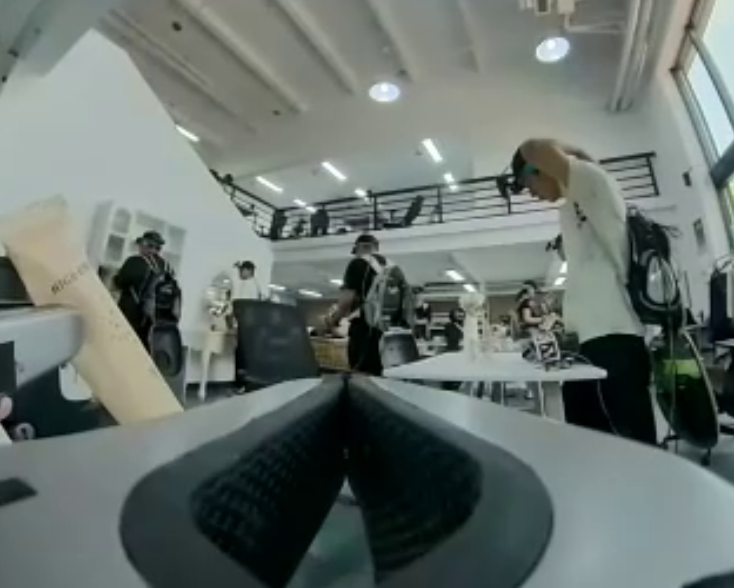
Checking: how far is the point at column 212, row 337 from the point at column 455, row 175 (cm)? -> They're about 465.8 centimeters apart.
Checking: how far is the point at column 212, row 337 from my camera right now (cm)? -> I'd estimate 412.4 centimeters.
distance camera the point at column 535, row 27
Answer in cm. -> 428.6 centimeters from the camera.
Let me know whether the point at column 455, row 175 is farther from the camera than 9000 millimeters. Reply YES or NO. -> NO
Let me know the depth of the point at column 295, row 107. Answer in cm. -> The camera is 665.4 centimeters from the point at column 295, row 107.
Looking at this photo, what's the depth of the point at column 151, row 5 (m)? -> The camera is 3.966 meters from the point at column 151, row 5.
